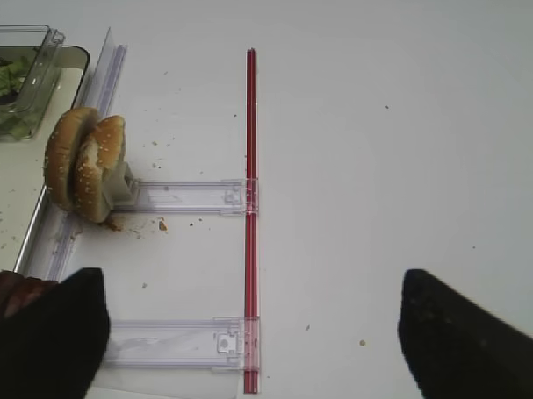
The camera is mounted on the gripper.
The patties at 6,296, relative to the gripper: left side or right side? left
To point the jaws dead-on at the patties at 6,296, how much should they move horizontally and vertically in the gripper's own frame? left: 15.7 cm; down: 9.4 cm
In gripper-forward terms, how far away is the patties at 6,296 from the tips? approx. 13.1 cm
